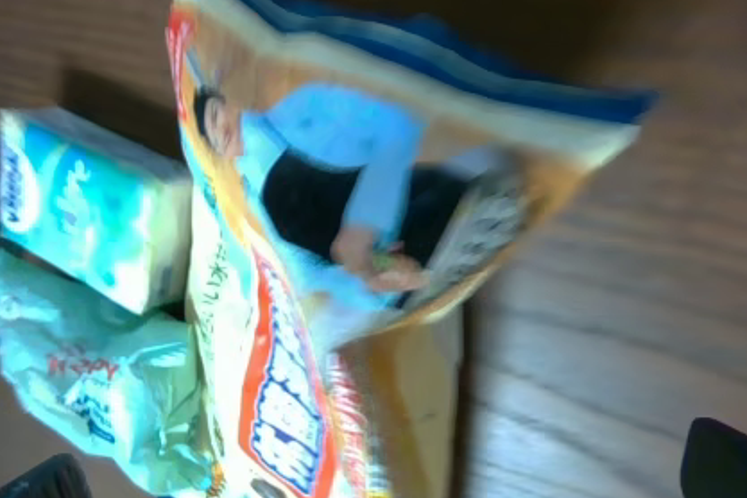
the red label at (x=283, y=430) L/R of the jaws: Left.
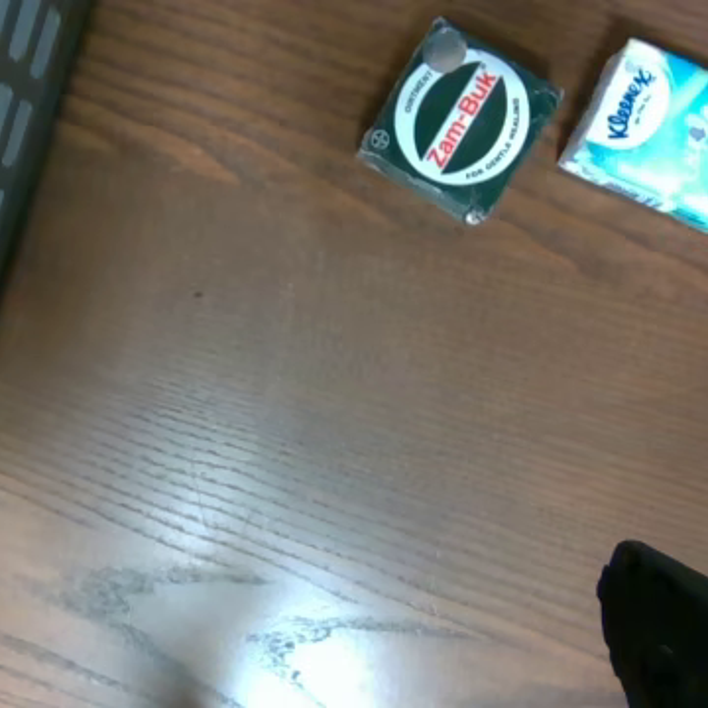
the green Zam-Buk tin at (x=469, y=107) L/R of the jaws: Right.
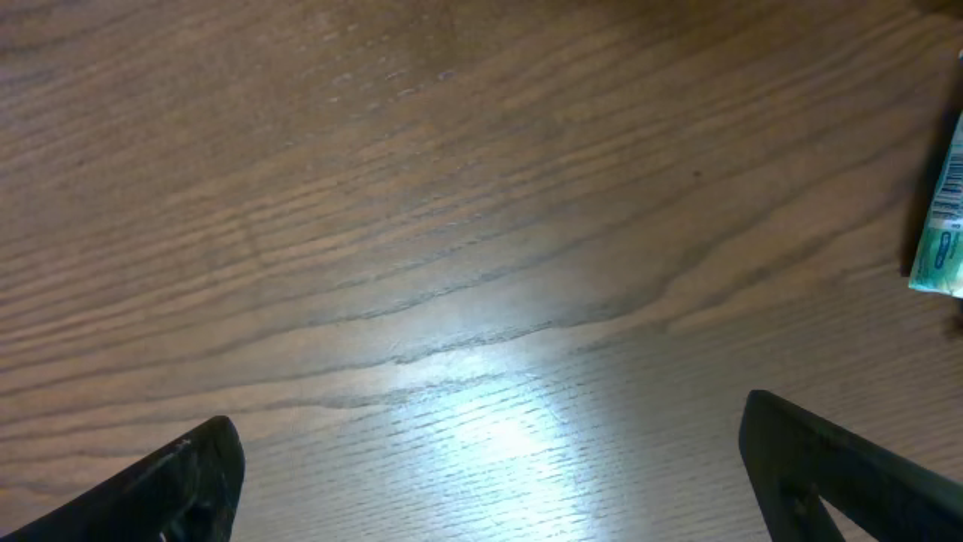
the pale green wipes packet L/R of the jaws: Right.
